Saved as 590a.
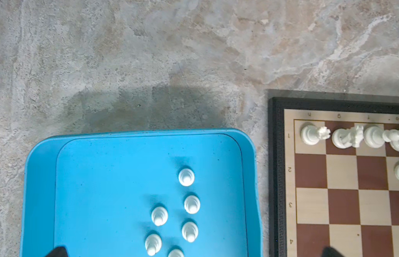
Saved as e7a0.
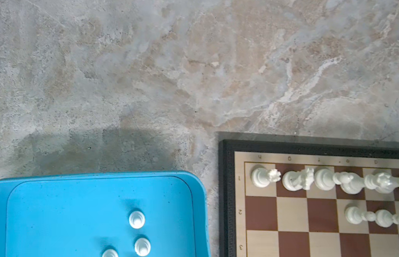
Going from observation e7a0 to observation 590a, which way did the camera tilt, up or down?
down
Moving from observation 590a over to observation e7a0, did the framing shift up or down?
up
